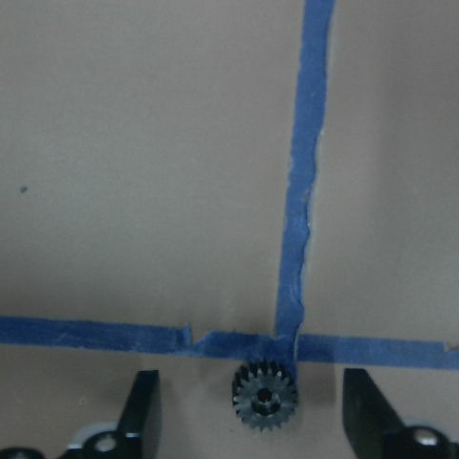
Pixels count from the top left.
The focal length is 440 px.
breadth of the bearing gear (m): 0.022
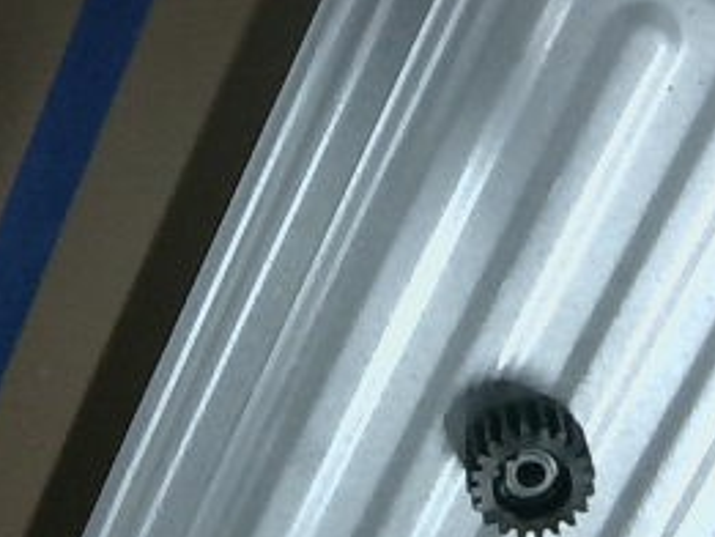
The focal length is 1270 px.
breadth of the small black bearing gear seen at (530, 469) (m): 0.020
